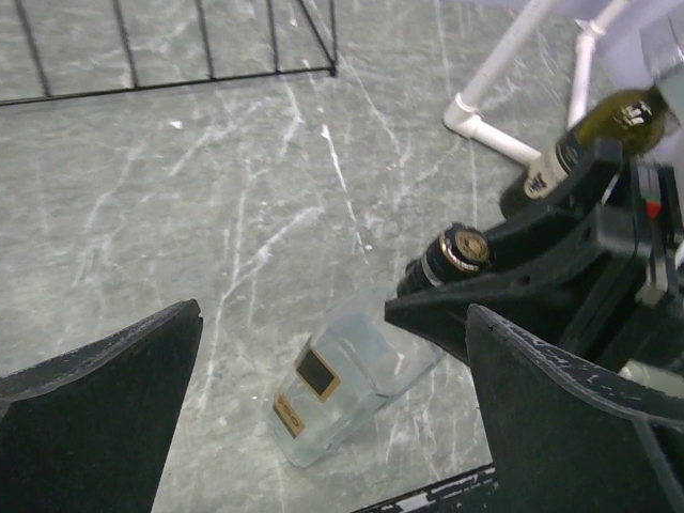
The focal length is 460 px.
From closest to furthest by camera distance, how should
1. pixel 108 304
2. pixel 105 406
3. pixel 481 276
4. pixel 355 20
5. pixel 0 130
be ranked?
pixel 105 406 < pixel 481 276 < pixel 108 304 < pixel 0 130 < pixel 355 20

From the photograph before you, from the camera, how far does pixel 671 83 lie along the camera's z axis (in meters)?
0.139

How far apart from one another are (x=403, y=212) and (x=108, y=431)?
1.635 feet

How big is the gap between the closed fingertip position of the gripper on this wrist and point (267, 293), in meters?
0.332

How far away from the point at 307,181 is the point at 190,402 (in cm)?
27.3

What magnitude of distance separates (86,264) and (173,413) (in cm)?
35.9

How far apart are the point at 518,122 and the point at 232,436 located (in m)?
0.605

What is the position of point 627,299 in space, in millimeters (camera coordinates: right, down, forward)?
(97, 15, 153)

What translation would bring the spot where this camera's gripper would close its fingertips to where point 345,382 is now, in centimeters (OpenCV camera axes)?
(0.6, 5.5, 11.9)

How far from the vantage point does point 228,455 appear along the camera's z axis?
0.400 metres

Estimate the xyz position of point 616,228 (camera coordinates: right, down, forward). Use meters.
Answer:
(0.091, -0.009, 0.151)

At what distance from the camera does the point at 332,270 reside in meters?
0.506

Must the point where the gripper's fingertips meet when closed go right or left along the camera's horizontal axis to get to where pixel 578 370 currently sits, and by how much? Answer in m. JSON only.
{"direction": "right", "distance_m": 0.051}

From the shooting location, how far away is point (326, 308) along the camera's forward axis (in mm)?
485

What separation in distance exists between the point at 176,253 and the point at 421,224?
0.286 metres

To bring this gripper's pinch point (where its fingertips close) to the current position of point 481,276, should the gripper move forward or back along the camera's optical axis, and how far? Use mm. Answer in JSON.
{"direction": "forward", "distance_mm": 54}

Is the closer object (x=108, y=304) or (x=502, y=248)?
(x=502, y=248)

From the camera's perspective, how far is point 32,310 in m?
0.402

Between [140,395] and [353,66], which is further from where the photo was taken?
[353,66]

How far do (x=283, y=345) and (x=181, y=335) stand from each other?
1.077 feet

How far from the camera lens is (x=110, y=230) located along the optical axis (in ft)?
1.482

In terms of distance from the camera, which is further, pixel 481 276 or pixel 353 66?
pixel 353 66

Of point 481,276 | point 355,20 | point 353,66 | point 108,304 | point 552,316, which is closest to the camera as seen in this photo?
point 552,316

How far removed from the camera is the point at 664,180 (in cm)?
17.0

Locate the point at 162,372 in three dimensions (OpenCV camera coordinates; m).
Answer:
(-0.047, 0.030, 0.121)

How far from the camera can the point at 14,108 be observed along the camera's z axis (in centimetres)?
47.5

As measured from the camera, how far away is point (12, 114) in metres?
0.472
